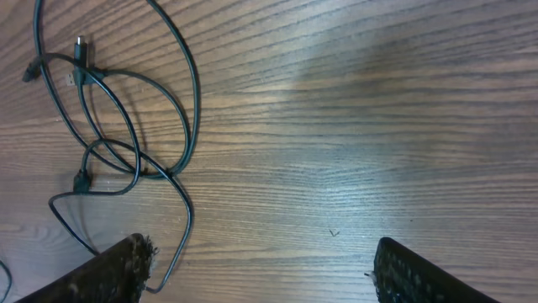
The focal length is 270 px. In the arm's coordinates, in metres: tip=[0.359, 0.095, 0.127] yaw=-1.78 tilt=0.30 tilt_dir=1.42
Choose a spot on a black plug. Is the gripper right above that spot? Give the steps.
Black plug: pixel (82, 178)
Where the gripper would land: (318, 123)
Offset right in the image ≈ -0.276 m
Offset up in the image ≈ -0.100 m
Image right, in the arm's axes = (cos(yaw), sin(yaw)) = (cos(-1.78), sin(-1.78)) = (-0.208, -0.978)
Image up, in the arm's axes = (-sin(yaw), cos(yaw)) = (0.978, -0.208)
Move = offset right × image right + offset up × image up = -0.276 × (-0.208, -0.978) + (-0.100) × (0.978, -0.208) = (-0.040, 0.291) m
New position = tip + move = (0.359, 0.095) + (-0.040, 0.291) = (0.319, 0.386) m
Length of the move = √((-0.040)² + 0.291²) = 0.294 m
Lined up (within 0.02 m)? 0.294 ≥ 0.02, so no
